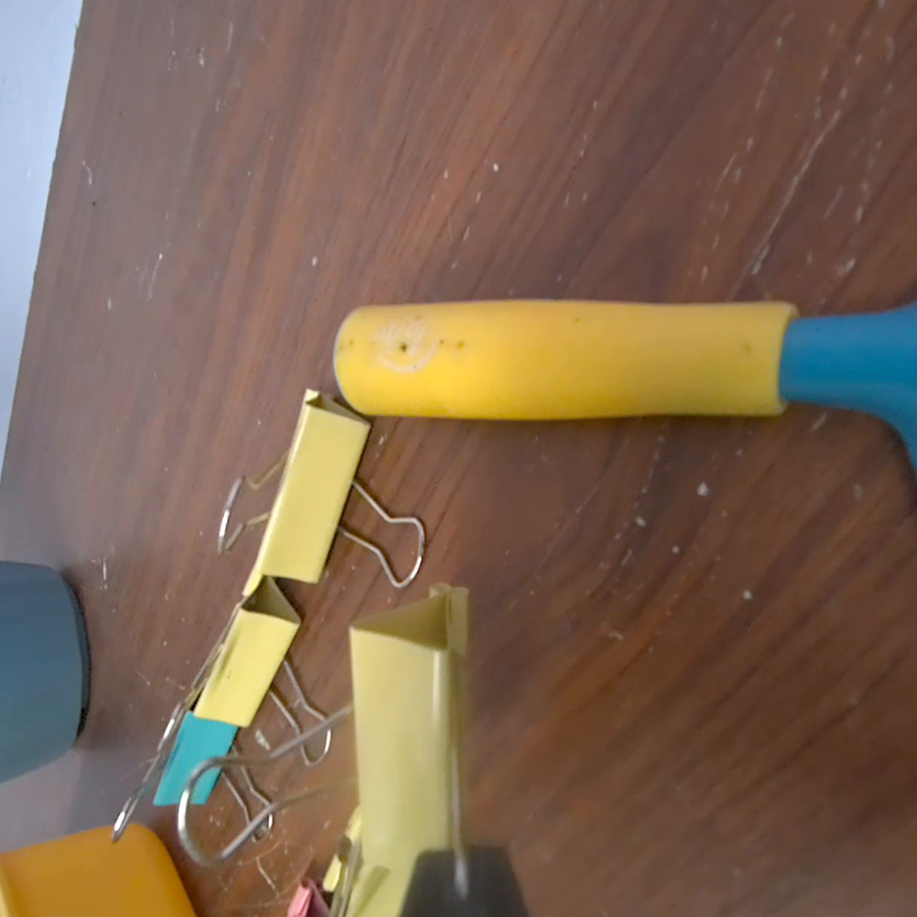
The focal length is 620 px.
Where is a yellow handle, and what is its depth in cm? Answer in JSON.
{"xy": [500, 358], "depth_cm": 12.3}
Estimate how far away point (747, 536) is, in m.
0.11
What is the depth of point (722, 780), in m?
0.12
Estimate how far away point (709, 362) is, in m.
0.10
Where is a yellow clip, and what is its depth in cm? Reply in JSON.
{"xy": [409, 644], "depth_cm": 11.1}
